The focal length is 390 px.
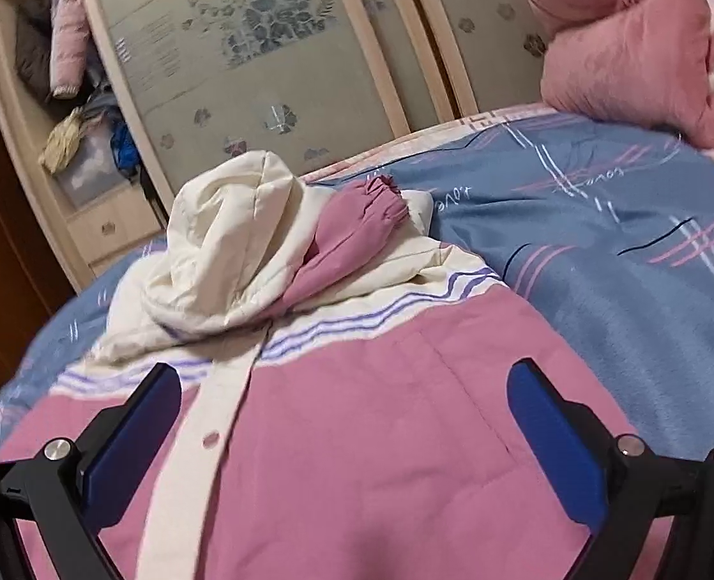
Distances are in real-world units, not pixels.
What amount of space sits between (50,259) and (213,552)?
2.64 m

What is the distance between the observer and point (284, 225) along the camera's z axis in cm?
43.4

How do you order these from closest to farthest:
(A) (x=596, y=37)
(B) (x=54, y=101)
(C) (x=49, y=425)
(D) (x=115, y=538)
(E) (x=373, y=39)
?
(D) (x=115, y=538) → (C) (x=49, y=425) → (A) (x=596, y=37) → (E) (x=373, y=39) → (B) (x=54, y=101)

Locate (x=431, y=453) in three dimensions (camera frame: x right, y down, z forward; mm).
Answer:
(40, 89, 199)

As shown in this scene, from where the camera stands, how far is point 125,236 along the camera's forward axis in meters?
1.29

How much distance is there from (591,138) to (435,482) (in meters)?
0.64

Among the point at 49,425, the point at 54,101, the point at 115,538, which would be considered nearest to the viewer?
the point at 115,538

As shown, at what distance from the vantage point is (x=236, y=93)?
103.3 centimetres

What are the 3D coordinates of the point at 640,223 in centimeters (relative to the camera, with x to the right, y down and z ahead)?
(28.2, -5.8, 31.1)

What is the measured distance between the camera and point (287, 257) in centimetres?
40.2

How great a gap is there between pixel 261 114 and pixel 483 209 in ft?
2.82

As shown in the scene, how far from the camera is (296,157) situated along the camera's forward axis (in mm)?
1139

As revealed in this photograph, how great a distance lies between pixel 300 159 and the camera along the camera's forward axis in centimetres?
114.4

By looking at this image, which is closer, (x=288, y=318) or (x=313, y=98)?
(x=288, y=318)

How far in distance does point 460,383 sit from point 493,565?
0.12 m

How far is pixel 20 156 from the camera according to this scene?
103.9 centimetres

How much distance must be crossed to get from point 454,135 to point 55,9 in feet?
5.49

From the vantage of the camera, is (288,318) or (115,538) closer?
(115,538)

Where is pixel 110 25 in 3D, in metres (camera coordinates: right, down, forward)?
(-0.803, -0.837, 0.869)

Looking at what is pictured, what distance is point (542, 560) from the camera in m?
0.13

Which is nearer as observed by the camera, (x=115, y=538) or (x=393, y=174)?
(x=115, y=538)

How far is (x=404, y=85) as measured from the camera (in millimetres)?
1057

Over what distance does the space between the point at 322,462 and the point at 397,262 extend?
219 mm
